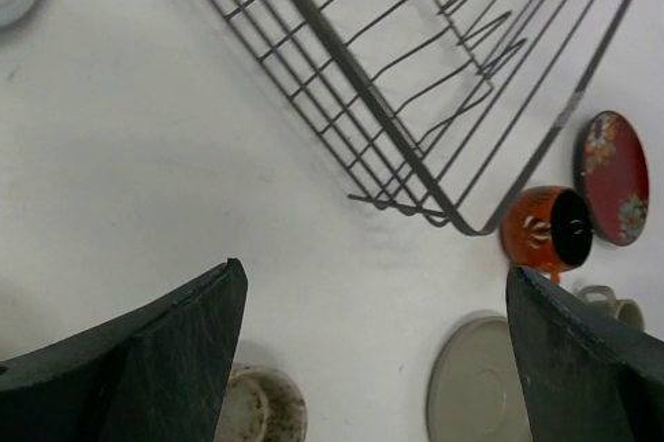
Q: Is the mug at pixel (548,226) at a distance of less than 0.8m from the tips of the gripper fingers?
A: yes
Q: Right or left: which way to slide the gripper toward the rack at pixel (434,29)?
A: right
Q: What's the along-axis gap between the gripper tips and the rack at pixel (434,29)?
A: 33.5cm
